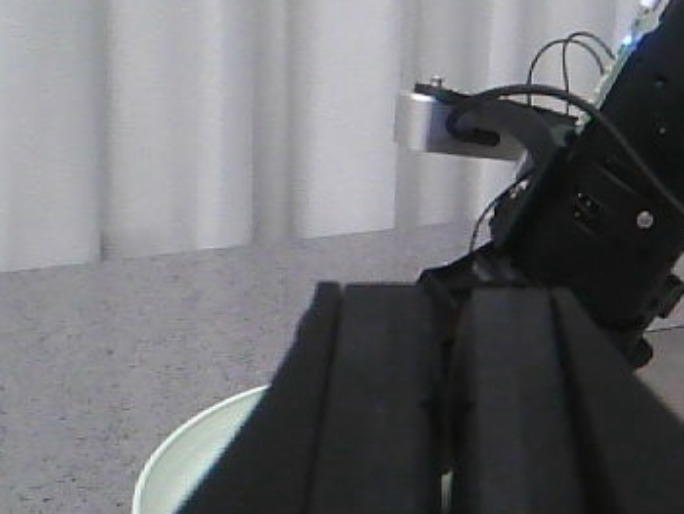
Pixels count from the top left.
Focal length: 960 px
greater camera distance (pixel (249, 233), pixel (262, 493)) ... pixel (249, 233)
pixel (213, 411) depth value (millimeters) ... 491
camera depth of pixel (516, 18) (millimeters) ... 800
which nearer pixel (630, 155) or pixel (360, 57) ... pixel (630, 155)
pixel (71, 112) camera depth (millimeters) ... 727
